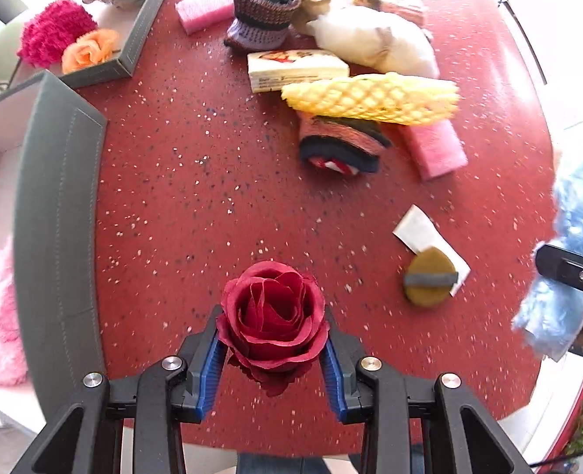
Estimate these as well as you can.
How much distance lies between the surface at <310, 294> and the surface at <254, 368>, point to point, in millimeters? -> The surface at <310, 294> and the surface at <254, 368> are 35 mm apart.
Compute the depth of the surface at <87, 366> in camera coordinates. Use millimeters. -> From the viewpoint of this photo, the surface at <87, 366> is 160 mm away.
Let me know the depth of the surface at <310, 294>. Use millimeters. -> The estimated depth of the surface at <310, 294> from the camera is 100 mm.
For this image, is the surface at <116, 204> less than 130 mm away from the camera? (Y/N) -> N
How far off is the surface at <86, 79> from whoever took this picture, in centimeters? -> The range from the camera to the surface at <86, 79> is 18 cm.
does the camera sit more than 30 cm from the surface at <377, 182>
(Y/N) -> N
